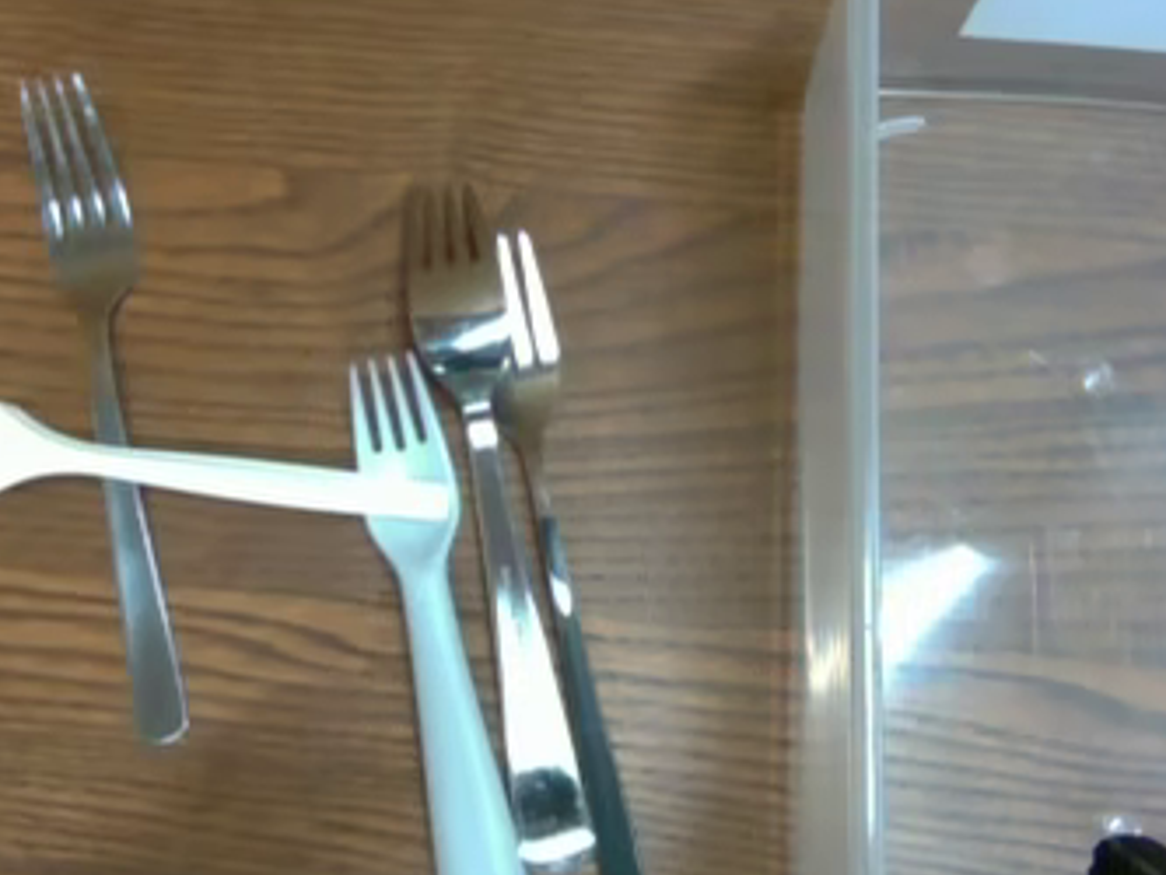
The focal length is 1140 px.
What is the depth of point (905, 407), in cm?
31.2
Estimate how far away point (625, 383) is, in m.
0.314
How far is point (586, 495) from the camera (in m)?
0.306
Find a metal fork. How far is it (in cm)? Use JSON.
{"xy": [460, 313], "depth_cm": 30.8}
